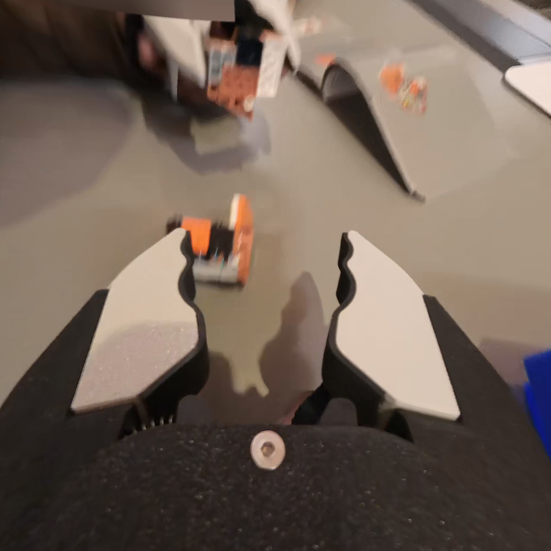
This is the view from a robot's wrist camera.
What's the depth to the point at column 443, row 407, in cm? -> 6.5
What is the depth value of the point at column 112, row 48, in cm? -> 24.7
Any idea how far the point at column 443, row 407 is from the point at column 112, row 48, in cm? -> 35.7
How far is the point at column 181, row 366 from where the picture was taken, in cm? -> 6.9
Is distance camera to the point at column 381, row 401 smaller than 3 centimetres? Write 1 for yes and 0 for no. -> 0
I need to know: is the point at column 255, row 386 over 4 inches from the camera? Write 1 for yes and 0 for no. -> 1
